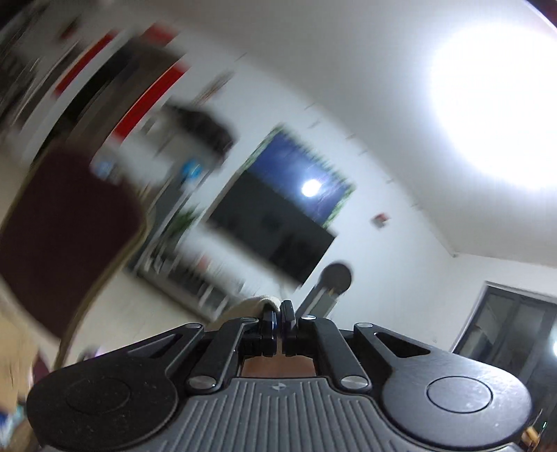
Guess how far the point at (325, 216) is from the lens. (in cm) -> approximately 276.5 cm
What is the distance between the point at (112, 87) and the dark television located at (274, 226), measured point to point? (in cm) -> approximately 327.4 cm
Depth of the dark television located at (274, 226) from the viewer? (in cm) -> approximately 262.3 cm
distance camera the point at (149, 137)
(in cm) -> approximately 225.3 cm
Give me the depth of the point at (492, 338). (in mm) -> approximately 2435 mm
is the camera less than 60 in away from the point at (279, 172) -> nope
